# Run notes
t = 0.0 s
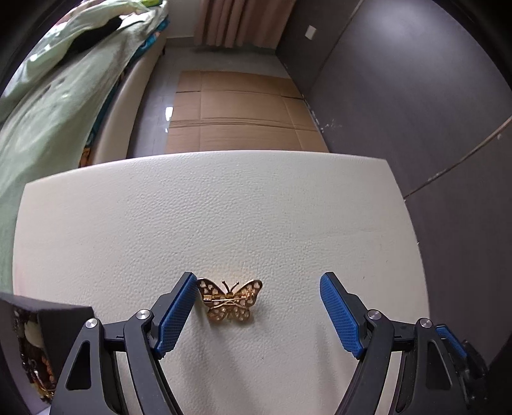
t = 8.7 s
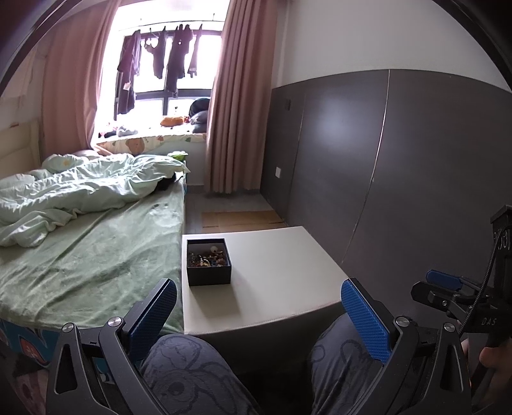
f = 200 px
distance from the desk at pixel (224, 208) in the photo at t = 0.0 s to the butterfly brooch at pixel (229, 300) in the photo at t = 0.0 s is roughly 6cm
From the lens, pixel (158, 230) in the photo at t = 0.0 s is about 12cm away.
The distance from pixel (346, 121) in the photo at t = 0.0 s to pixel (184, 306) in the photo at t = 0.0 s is 84cm.
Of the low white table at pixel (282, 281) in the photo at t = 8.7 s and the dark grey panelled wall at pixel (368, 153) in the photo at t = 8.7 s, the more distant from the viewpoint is the dark grey panelled wall.
